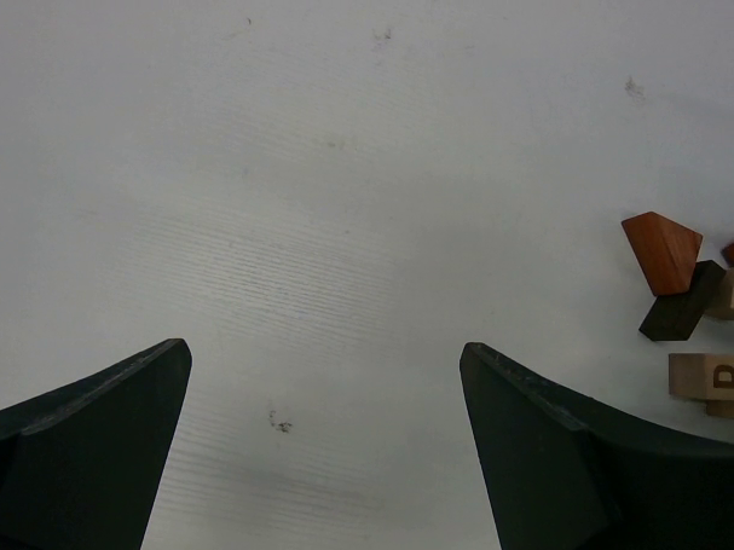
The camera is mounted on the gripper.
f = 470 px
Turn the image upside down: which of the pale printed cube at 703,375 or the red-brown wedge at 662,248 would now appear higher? the pale printed cube
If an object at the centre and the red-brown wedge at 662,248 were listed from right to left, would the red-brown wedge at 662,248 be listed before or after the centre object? before
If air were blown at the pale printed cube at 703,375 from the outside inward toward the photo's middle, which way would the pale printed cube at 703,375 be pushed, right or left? left
